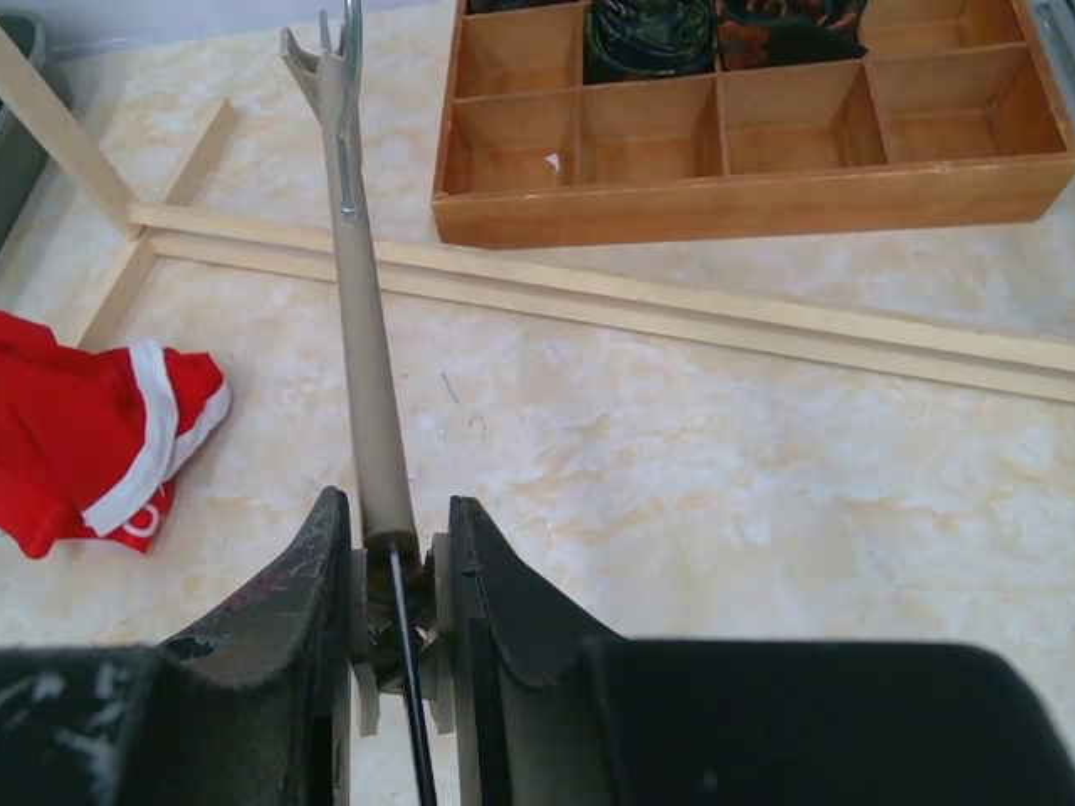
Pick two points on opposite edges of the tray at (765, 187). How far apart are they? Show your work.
Actual size ≈ 34.7 cm
Opposite edges: (440, 130), (1064, 99)
Size in the image = √((1064 - 440)² + (130 - 99)²) = 625 px
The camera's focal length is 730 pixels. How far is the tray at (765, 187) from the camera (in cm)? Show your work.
Distance from the camera = focal length · actual size / size in the image = 730 · 34.7 / 625 = 40.5 cm
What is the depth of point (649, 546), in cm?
37.4
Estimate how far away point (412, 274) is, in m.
0.46
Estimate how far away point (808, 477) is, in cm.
37.2
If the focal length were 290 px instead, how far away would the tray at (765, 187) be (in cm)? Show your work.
Distance from the camera = focal length · actual size / size in the image = 290 · 34.7 / 625 = 16.1 cm
